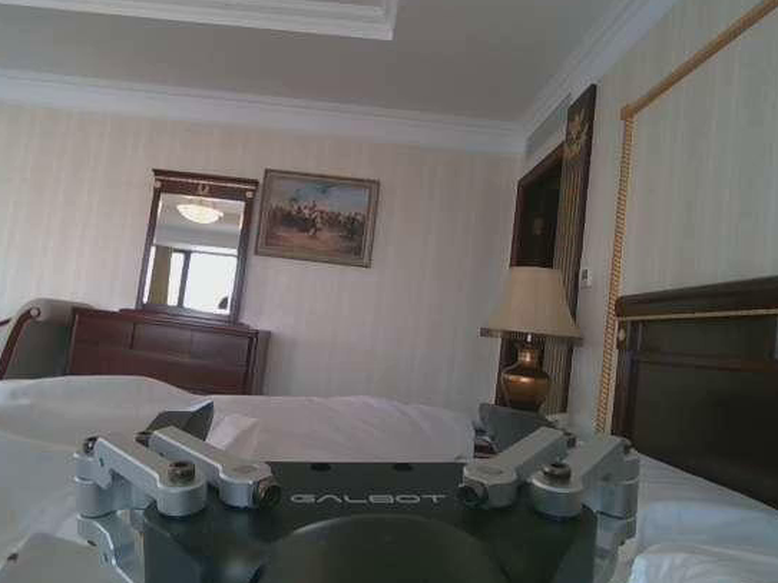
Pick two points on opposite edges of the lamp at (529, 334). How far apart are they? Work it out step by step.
Actual size: about 57.2 cm
Endpoints: (504, 390), (559, 271)
Size in the image = sqrt((559 - 504)^2 + (390 - 271)^2) = 131 px
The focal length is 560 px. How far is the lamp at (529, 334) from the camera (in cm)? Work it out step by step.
Depth = focal length * actual size / size in the image = 560 * 57.2 / 131 = 244.5 cm
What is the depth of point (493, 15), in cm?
259.4
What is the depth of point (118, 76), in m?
3.797
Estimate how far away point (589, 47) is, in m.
2.679
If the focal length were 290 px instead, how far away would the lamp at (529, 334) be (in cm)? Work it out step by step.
Depth = focal length * actual size / size in the image = 290 * 57.2 / 131 = 126.6 cm
